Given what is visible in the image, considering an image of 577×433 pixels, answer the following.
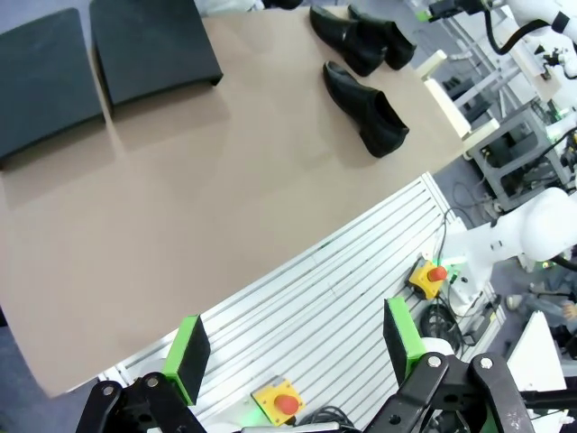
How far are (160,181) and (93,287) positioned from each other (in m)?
0.209

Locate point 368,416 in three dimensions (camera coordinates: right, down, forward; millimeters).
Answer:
(190, 468, 679)

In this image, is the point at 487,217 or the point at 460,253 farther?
the point at 487,217

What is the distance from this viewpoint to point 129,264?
468 millimetres

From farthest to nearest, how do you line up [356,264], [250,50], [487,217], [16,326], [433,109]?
[487,217], [433,109], [356,264], [250,50], [16,326]

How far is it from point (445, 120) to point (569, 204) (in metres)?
0.492

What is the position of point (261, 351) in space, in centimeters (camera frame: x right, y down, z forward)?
(-5.7, 26.8, 64.2)

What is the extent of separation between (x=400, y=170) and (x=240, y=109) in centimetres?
40.1

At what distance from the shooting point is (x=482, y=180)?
95.76 inches

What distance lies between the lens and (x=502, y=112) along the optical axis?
302.4 cm

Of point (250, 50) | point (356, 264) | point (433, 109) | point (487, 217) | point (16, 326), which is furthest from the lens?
point (487, 217)

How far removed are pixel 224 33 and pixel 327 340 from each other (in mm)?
750

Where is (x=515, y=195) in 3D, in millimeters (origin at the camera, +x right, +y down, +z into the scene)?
(1879, -219, 2275)

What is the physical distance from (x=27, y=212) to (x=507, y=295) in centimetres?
284.7

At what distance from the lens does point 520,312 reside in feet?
7.007

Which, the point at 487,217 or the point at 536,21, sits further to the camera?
the point at 487,217

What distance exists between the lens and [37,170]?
17.34 inches

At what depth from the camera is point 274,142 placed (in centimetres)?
63.8

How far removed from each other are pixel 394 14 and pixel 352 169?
3.017 meters

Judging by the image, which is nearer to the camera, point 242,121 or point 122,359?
point 122,359

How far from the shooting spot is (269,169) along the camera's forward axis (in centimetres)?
61.5

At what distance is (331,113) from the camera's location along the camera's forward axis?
2.370 feet

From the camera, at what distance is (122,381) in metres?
0.512
